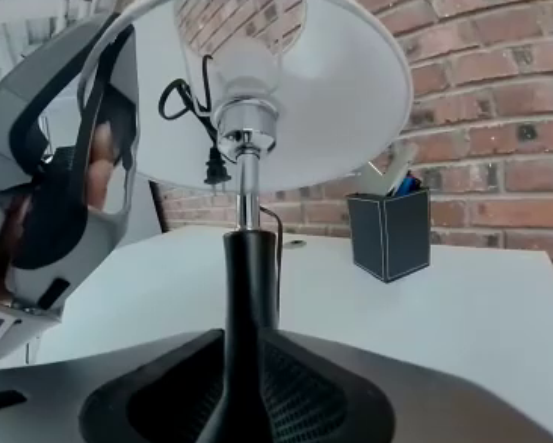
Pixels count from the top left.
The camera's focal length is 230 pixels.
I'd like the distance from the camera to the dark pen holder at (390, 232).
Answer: 294 millimetres
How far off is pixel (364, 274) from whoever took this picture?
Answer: 352 millimetres
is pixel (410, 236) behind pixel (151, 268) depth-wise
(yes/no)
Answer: no
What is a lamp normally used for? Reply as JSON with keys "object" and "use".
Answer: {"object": "lamp", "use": "giving light"}
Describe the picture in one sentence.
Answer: A gripper is close to a lamp with a white shade and a metal and black stem, with a white tabletop, a dark holder of stationery and a brick wall behind it, and a hand in a grey and black device at the left.
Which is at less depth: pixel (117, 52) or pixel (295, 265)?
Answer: pixel (117, 52)
